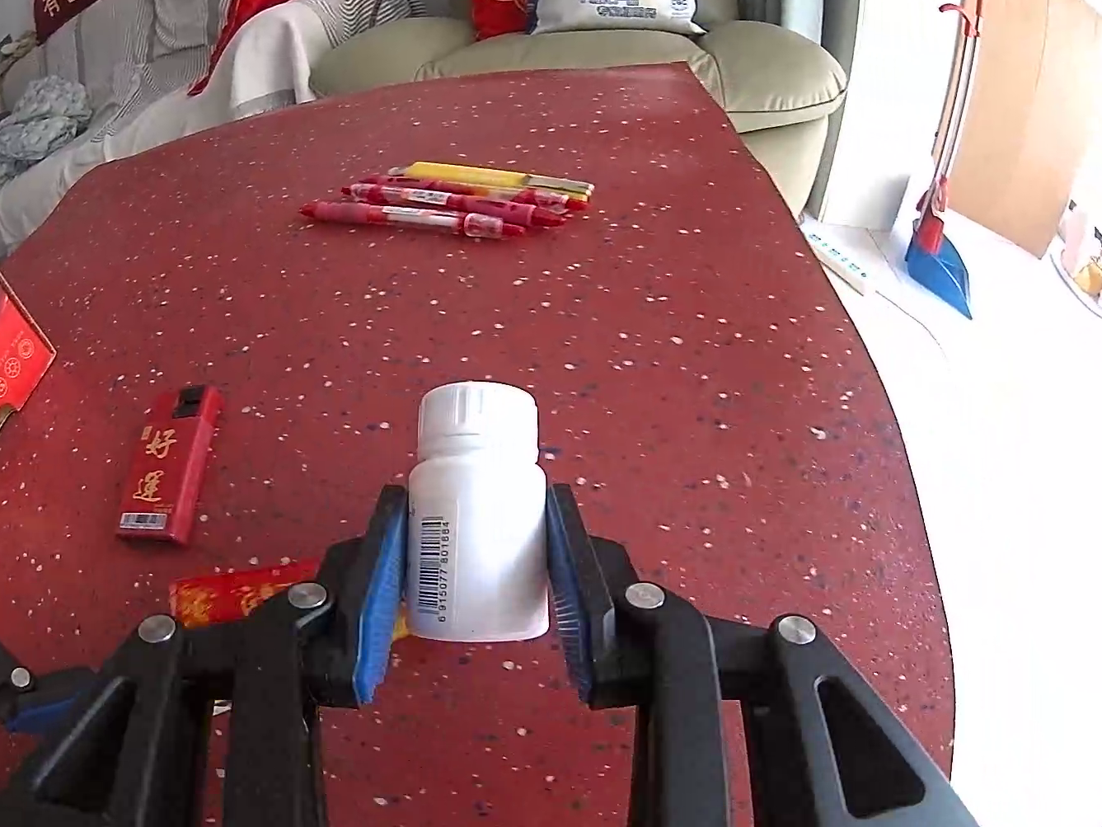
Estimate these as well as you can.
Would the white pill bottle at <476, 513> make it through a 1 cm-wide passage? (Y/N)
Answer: N
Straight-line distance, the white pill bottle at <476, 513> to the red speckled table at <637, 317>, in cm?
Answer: Looks like 12.5 cm.
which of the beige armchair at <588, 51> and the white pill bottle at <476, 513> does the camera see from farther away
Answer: I think the beige armchair.
